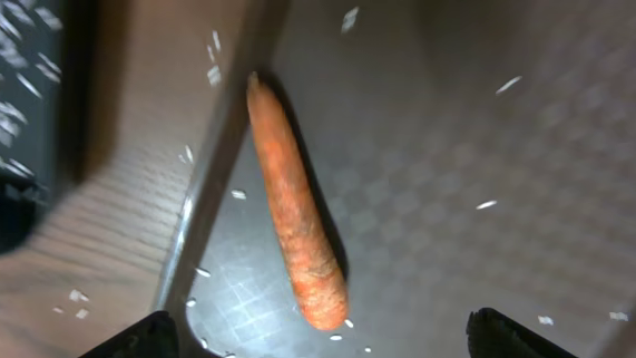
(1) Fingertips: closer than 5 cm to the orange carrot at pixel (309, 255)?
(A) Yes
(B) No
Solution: (B) No
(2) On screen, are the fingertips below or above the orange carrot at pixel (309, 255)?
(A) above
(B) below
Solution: (B) below
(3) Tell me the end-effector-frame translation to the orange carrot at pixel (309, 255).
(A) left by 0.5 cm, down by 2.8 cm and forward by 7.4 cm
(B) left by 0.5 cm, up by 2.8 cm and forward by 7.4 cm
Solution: (A) left by 0.5 cm, down by 2.8 cm and forward by 7.4 cm
